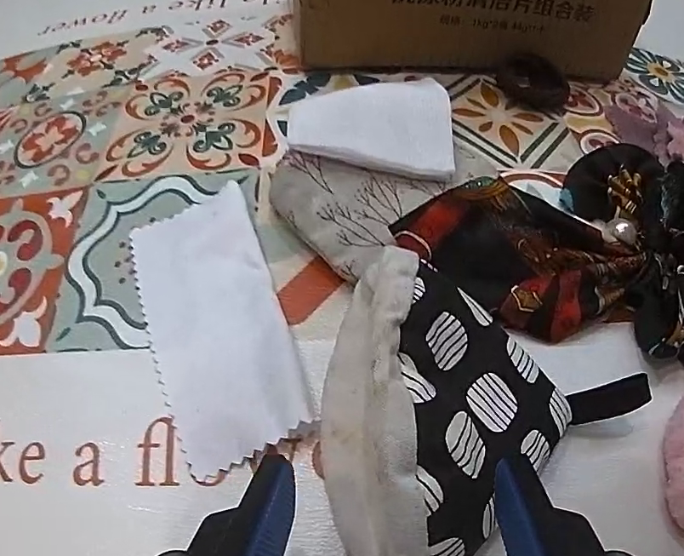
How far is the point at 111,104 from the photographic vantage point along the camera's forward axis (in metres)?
0.300

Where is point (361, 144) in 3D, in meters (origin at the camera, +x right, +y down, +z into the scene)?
(0.008, -0.059, 0.225)

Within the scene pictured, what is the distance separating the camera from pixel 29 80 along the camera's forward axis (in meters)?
0.330

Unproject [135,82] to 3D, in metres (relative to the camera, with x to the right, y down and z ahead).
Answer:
(-0.140, -0.133, 0.316)

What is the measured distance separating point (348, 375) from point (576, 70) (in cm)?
29.6

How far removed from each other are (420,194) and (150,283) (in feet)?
0.411

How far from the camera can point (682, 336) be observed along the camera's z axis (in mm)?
177

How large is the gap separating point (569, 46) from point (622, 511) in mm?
289

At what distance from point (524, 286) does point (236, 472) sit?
131 mm

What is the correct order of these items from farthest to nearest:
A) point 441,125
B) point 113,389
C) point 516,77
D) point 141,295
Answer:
point 516,77 → point 441,125 → point 141,295 → point 113,389

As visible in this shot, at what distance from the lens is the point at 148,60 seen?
334mm

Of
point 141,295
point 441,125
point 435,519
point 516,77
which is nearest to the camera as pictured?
point 435,519

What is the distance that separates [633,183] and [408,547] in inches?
8.45

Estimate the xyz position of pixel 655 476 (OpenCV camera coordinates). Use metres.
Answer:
(0.121, 0.075, 0.165)

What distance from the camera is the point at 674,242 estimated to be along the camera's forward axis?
20.8 cm

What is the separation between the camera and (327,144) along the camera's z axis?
219mm

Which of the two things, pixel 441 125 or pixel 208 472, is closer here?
pixel 208 472

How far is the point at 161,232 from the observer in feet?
0.756

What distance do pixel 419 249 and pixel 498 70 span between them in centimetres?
16.1

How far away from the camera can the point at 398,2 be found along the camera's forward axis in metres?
0.274

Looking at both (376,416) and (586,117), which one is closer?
(376,416)

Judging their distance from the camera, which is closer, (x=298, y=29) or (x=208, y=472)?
(x=208, y=472)

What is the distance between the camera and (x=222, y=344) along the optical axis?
19.6cm
